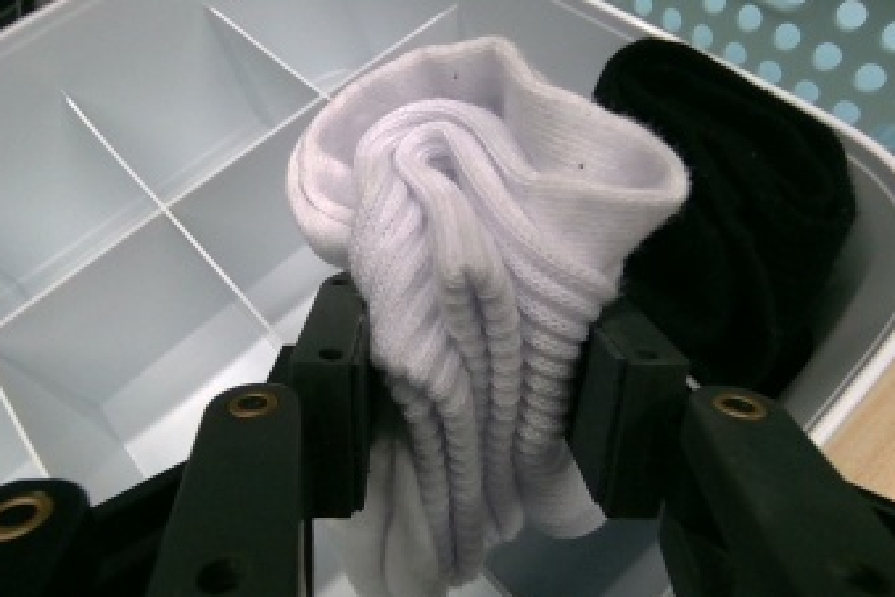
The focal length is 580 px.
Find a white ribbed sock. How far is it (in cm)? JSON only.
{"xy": [481, 191], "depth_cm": 8.9}
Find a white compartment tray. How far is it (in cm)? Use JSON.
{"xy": [96, 270], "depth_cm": 16.4}
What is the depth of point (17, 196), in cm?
20.9
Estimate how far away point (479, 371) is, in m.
0.091
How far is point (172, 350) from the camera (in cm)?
20.6
